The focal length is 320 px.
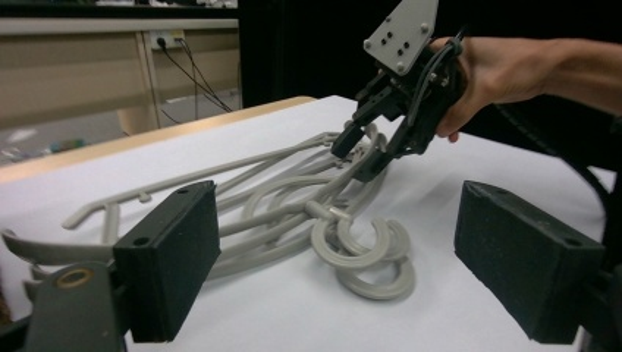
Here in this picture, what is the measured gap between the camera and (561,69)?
0.945 ft

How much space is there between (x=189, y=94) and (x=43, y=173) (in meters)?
1.470

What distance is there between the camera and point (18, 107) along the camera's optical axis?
50.05 inches

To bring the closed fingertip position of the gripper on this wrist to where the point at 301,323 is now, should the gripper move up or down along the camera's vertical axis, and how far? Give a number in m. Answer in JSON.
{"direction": "down", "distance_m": 0.096}

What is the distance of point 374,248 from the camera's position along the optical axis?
253 mm

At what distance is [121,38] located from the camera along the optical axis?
141.0 cm

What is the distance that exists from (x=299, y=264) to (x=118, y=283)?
0.703ft

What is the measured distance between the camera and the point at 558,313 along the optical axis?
2.70 inches

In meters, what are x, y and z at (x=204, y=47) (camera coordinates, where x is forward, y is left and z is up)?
(1.674, 0.562, 0.678)

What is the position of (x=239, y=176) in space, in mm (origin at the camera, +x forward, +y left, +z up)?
(376, 84, -1)

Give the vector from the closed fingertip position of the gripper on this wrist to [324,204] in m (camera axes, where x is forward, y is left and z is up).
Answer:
(0.206, -0.004, -0.021)

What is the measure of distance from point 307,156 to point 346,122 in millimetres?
112

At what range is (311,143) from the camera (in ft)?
1.450

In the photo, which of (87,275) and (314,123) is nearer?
(87,275)

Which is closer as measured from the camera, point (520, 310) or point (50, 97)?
point (520, 310)

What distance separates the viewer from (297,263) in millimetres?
273

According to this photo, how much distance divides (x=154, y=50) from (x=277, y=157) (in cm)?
142.3

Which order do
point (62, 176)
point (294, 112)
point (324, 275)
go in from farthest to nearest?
point (294, 112) > point (62, 176) > point (324, 275)

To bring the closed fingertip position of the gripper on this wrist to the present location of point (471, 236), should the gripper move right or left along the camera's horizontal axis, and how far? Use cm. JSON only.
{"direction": "right", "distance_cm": 3.8}

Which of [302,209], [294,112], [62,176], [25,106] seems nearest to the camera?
[302,209]

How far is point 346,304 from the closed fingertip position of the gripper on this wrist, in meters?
0.155

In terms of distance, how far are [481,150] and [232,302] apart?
445 mm

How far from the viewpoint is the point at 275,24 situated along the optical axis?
142.8cm

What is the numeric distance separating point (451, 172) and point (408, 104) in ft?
0.519

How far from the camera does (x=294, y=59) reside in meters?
1.479

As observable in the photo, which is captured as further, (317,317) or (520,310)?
(317,317)

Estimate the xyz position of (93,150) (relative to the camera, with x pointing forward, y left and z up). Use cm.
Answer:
(47.4, 32.7, 3.9)
